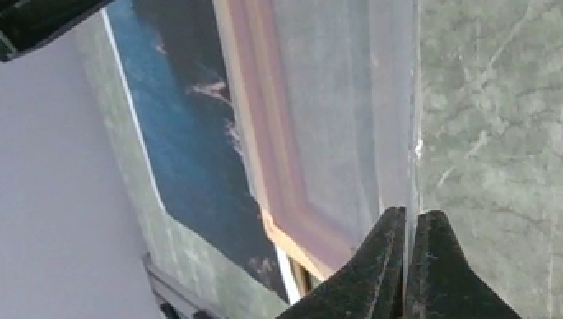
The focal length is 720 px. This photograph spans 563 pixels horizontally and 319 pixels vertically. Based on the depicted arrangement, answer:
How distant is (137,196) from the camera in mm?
857

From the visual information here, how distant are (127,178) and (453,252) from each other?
788 millimetres

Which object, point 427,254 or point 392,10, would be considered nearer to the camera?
point 427,254

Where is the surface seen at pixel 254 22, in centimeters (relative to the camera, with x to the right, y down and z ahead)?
(-1.3, -7.5, 39.8)

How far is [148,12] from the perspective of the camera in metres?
0.558

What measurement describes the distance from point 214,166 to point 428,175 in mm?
269

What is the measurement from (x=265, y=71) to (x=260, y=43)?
0.016 metres

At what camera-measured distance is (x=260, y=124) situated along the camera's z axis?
420mm

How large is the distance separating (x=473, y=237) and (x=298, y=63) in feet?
0.452

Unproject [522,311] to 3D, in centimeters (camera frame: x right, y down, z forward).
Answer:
(9.2, 5.9, 26.6)

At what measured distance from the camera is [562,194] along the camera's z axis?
0.223 meters

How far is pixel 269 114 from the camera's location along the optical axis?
1.372ft

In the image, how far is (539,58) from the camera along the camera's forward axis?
0.213 m

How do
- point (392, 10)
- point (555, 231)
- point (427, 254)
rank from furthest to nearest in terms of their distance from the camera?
point (392, 10) > point (555, 231) > point (427, 254)

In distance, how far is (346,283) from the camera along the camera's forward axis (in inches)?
3.94

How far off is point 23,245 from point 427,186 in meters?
0.676

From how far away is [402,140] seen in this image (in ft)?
0.992

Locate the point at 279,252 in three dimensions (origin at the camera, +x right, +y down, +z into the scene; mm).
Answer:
(0, 60, 474)

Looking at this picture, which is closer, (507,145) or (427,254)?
(427,254)

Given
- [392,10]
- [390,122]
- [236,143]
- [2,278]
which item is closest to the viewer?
[392,10]

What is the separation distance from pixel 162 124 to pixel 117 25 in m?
0.096

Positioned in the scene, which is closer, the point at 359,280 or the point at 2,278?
the point at 359,280

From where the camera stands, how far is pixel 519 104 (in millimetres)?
228
